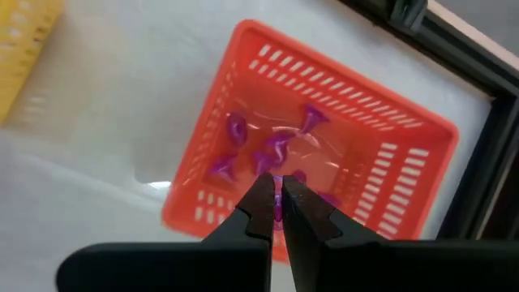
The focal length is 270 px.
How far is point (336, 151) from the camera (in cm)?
20.8
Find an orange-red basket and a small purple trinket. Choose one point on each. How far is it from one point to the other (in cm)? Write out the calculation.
Orange-red basket: at (397, 140), depth ≈ 19.8 cm
Small purple trinket: at (314, 117), depth ≈ 19.9 cm
Difference across the image ≈ 6.5 cm
Depth difference = 19.9 - 19.8 = 0.1 cm
Straight-line distance = √(difference across the image² + depth difference²) = √(6.5² + 0.1²) = 6.5 cm
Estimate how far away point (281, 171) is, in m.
0.200
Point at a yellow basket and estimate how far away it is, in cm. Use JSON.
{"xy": [27, 15], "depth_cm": 12.8}
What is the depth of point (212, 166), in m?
0.188
